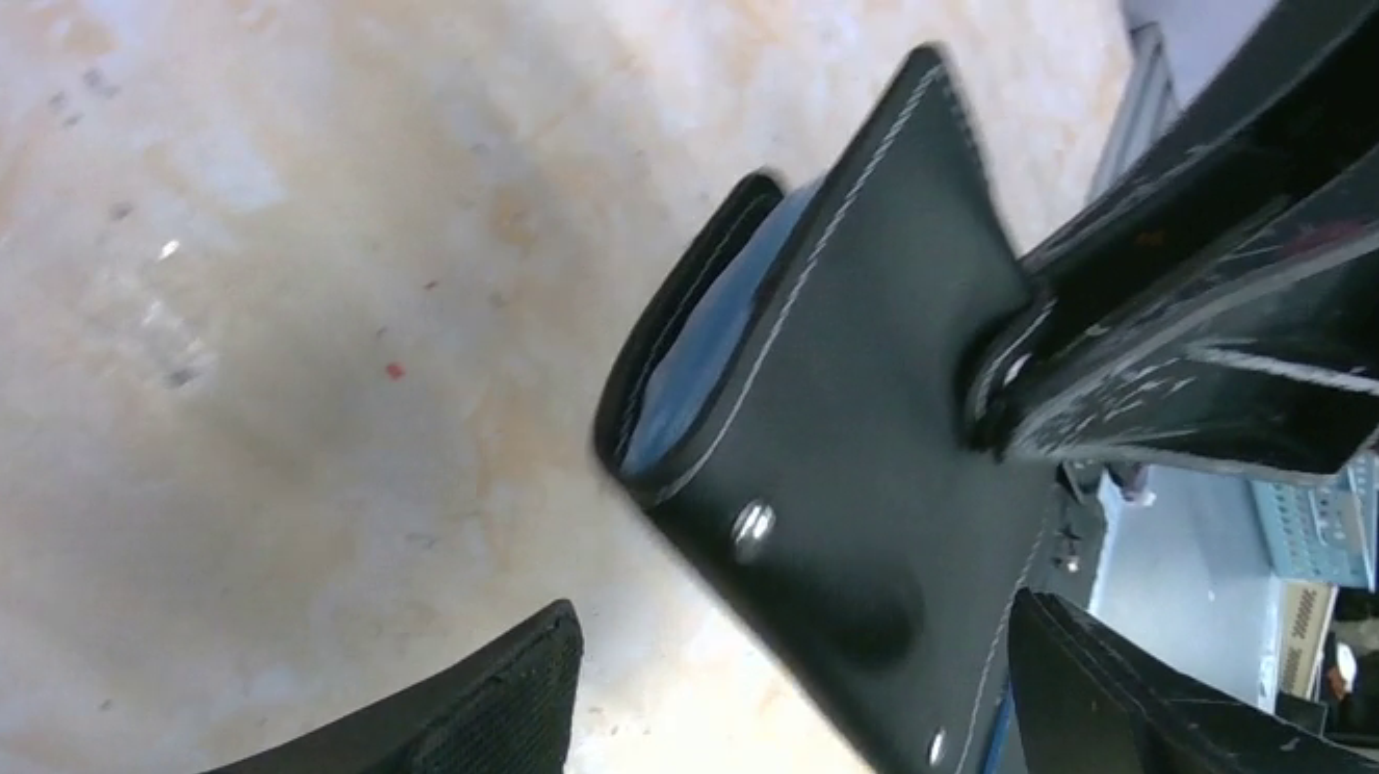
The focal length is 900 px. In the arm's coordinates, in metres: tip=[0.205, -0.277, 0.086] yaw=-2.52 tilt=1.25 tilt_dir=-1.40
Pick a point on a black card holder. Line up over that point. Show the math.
Black card holder: pixel (849, 521)
Spot straight below the gripper: (807, 616)
Gap right in the picture ≈ -0.013 m (measured in the arm's xy plane; from this camera angle, the point appears right of the landing spot)
Gap up in the picture ≈ 0.013 m
Picture right, in the arm's axes = (cos(yaw), sin(yaw)) = (cos(-2.52), sin(-2.52)) = (-0.813, -0.582)
Picture up, in the arm's axes = (-sin(yaw), cos(yaw)) = (0.582, -0.813)
Move = gap right × picture right + gap up × picture up = -0.013 × (-0.813, -0.582) + 0.013 × (0.582, -0.813) = (0.018, -0.003) m
New position = tip + move = (0.205, -0.277) + (0.018, -0.003) = (0.223, -0.280) m
Distance to move = √(0.018² + (-0.003)²) = 0.018 m
Lined up before the move (within 0.02 m)? 0.018 < 0.02, so yes
